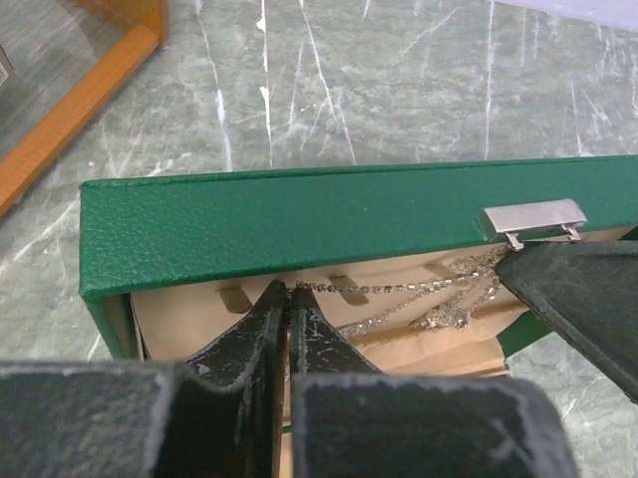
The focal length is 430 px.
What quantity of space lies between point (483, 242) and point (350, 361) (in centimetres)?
6.1

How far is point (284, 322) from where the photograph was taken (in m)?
0.112

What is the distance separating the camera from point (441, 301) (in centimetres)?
21.5

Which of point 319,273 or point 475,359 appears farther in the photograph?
point 475,359

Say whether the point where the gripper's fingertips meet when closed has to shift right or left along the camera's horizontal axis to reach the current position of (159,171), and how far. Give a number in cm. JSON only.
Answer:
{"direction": "left", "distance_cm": 11.1}

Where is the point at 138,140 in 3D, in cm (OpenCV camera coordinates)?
(-13.9, -7.5, 32.6)

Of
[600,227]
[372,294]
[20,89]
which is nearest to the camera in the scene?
[600,227]

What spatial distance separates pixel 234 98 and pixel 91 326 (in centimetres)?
21.1

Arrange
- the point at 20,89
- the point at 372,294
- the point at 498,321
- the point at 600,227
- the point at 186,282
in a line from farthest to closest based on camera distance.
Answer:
the point at 20,89 > the point at 498,321 > the point at 372,294 > the point at 600,227 > the point at 186,282

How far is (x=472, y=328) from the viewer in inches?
10.03

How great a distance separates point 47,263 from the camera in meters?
0.281

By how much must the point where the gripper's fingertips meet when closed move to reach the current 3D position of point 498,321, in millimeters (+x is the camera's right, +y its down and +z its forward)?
(119, 32, 115)

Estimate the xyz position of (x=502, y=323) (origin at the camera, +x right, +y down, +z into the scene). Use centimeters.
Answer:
(11.4, 5.2, 26.8)

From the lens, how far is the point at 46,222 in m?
0.289

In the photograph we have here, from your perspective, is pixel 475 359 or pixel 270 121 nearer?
pixel 475 359

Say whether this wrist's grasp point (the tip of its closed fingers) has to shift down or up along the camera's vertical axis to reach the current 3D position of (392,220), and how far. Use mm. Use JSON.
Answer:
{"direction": "up", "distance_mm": 23}

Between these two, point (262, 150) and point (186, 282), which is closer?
point (186, 282)

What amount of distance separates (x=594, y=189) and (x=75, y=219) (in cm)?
30.2

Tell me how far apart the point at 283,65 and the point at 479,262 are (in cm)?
28.8

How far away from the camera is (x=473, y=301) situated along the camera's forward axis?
0.716ft

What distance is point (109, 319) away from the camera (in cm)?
10.5

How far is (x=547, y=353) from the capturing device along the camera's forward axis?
0.376 m

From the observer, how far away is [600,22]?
0.555m

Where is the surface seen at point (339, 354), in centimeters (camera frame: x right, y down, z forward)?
(0.4, 2.3, 8.6)

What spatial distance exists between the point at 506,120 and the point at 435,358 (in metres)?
0.299

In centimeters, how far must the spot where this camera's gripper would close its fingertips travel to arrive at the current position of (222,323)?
3.1

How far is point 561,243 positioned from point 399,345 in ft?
0.414
